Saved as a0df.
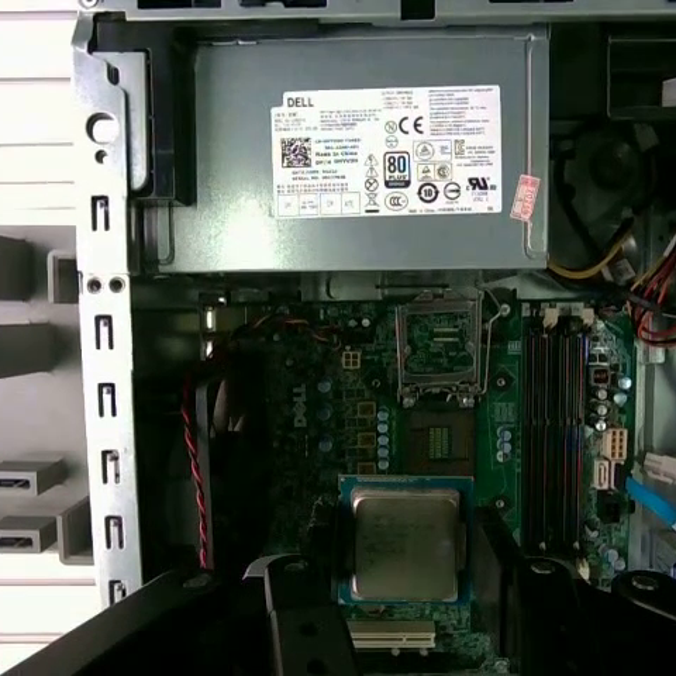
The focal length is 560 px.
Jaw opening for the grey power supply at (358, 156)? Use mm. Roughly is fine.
around 78 mm
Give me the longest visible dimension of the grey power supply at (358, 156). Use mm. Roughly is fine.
around 119 mm
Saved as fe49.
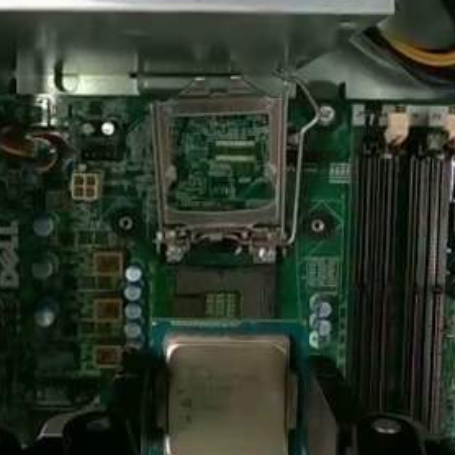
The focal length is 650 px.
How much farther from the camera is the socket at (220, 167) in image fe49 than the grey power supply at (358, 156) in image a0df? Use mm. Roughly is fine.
63 mm
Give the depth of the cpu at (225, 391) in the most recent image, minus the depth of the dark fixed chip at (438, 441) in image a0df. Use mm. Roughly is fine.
-179 mm
